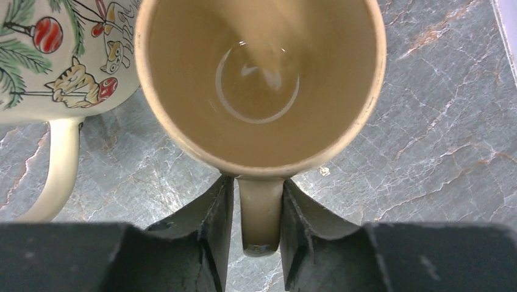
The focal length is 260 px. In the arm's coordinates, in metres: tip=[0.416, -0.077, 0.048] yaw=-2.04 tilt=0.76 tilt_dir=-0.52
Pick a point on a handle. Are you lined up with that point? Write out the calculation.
Handle: at (261, 191)
Where the gripper would land if it went straight down: (254, 176)
Error right in the image ≈ 0.002 m
Error up in the image ≈ 0.002 m
Image right, in the arm's axes = (cos(yaw), sin(yaw)) = (cos(-2.04), sin(-2.04)) = (-0.452, -0.892)
Image up, in the arm's axes = (-sin(yaw), cos(yaw)) = (0.892, -0.452)
Move = error right × image right + error up × image up = 0.002 × (-0.452, -0.892) + 0.002 × (0.892, -0.452) = (0.001, -0.003) m
Goal = tip + move = (0.416, -0.077) + (0.001, -0.003) = (0.417, -0.080) m
Length of the move = √(0.001² + (-0.003)²) = 0.003 m
Lined up (within 0.02 m)? 0.003 < 0.02, so yes
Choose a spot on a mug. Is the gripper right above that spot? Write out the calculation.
Mug: at (261, 70)
Where the gripper would land if it went straight down: (254, 176)
Error right in the image ≈ 0.006 m
Error up in the image ≈ 0.061 m
Image right, in the arm's axes = (cos(yaw), sin(yaw)) = (cos(-2.04), sin(-2.04)) = (-0.452, -0.892)
Image up, in the arm's axes = (-sin(yaw), cos(yaw)) = (0.892, -0.452)
Move = error right × image right + error up × image up = 0.006 × (-0.452, -0.892) + 0.061 × (0.892, -0.452) = (0.052, -0.033) m
Goal = tip + move = (0.416, -0.077) + (0.052, -0.033) = (0.468, -0.110) m
Length of the move = √(0.052² + (-0.033)²) = 0.062 m
Lined up (within 0.02 m)? 0.062 ≥ 0.02, so no
